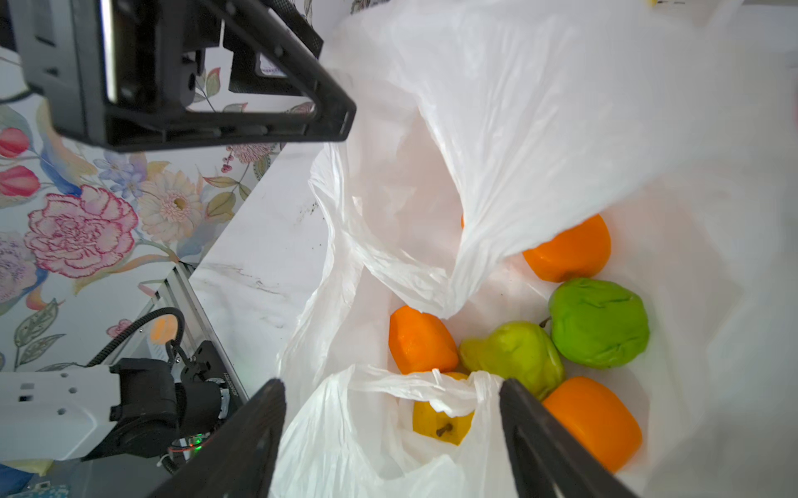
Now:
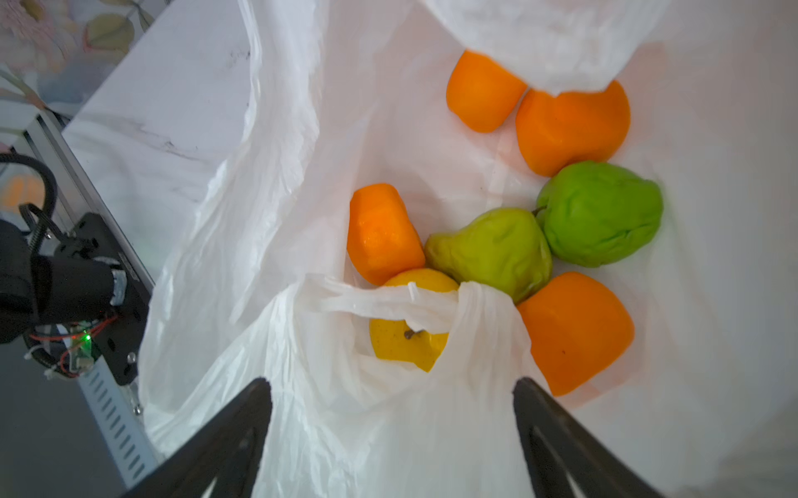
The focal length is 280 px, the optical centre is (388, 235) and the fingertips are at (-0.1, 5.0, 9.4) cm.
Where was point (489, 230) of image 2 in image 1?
[502, 343]
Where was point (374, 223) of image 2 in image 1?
[412, 336]
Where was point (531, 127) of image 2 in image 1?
[530, 250]
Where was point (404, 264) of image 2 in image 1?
[439, 368]
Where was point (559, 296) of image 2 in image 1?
[570, 398]
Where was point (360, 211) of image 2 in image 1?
[399, 327]
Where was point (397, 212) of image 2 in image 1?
[429, 327]
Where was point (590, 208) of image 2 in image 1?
[581, 328]
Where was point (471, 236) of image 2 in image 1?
[490, 346]
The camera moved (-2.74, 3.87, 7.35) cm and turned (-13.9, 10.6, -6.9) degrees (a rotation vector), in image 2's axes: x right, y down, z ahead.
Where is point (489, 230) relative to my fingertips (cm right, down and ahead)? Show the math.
In image 1: (502, 343)
Lens distortion: small
Without the rotation = (502, 343) rotated by (13.9, -10.6, 6.9) degrees = (432, 275)
Shift in x = 432 - 489 = -57 px
Pixels from centre = 432 - 388 = 44 px
Depth = (focal length * move right - pixels from centre * move ahead) / shift = (280 * (-2.74) - 44 * 7.35) / (-57) = (-767.2 - 323.4) / (-57) = -1090.6 / (-57) = 19.1 cm
Right of the camera = (x - centre x) * depth / focal length = (489 - 388) * 19.1 / 280 = 6.9 cm
Down from the camera = (y - centre y) * depth / focal length = (230 - 235) * 19.1 / 280 = -0.3 cm
From the fingertips = (right, down, depth) - fingertips = (6.9, -0.3, 19.1) - (-0.1, 5.0, 9.4) = (7.0, -5.3, 9.7) cm
Would the fingertips close on that exact spot? no
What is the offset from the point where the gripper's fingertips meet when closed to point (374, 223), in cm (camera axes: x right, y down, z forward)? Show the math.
In image 1: (412, 336)
Lens distortion: small, but non-square pixels can throw off triangulation
Depth by eye: about 20.1 cm
Right of the camera = (x - centre x) * depth / focal length = (374 - 388) * 20.1 / 280 = -1.0 cm
Down from the camera = (y - centre y) * depth / focal length = (223 - 235) * 20.1 / 280 = -0.9 cm
From the fingertips = (right, down, depth) - fingertips = (-1.0, -0.9, 20.1) - (-0.1, 5.0, 9.4) = (-0.9, -5.9, 10.7) cm
Would the fingertips close on that exact spot? no
